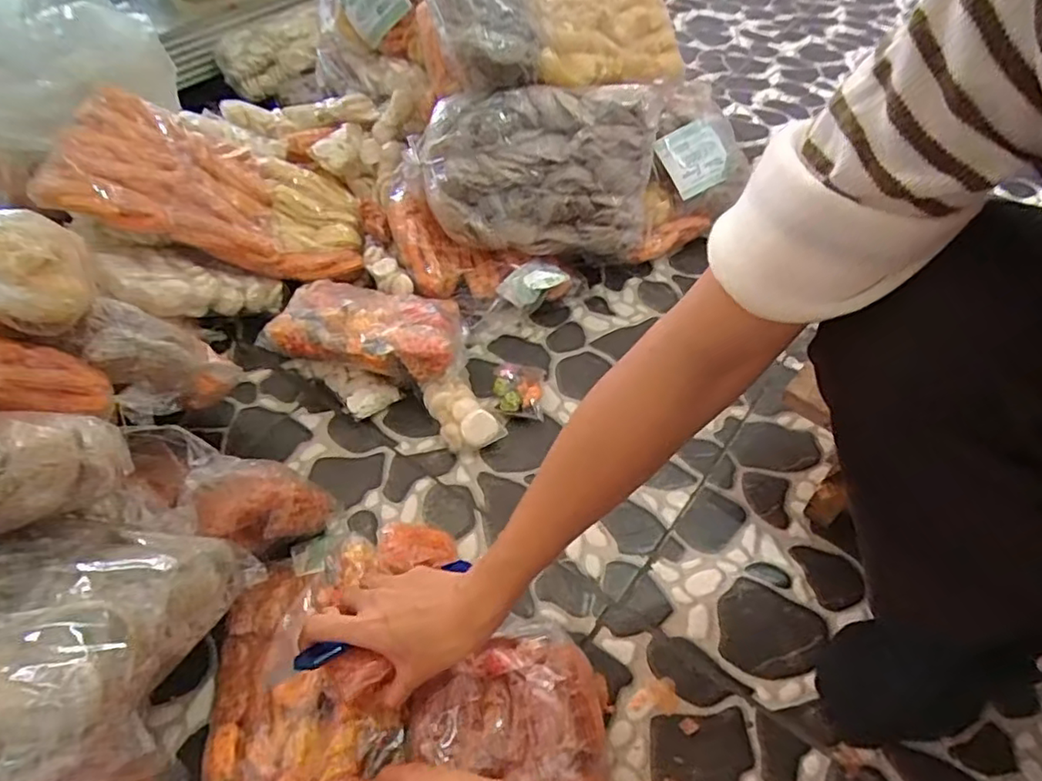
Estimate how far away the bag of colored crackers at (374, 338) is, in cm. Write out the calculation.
Endpoints: (262, 330), (462, 362)
Actual size ≈ 23.5 cm
Size in pixels = √((462 − 262)² + (362 − 330)²) = 203 px
Focal length ≈ 600 px
Depth = focal length × actual size ÷ size in pixels = 600 × 23.5 ÷ 203 = 69.5 cm
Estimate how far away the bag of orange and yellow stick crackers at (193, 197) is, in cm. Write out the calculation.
Endpoints: (36, 170), (362, 269)
Actual size ≈ 43.8 cm
Size in pixels = √((362 − 36)² + (269 − 170)²) = 341 px
Depth = focal length × actual size ÷ size in pixels = 600 × 43.8 ÷ 341 = 77.1 cm
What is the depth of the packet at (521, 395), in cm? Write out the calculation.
Endpoints: (517, 365), (517, 418)
Actual size ≈ 6.1 cm
Size in pixels = 418 − 365 = 53 px
Depth = focal length × actual size ÷ size in pixels = 600 × 6.1 ÷ 53 = 69.1 cm
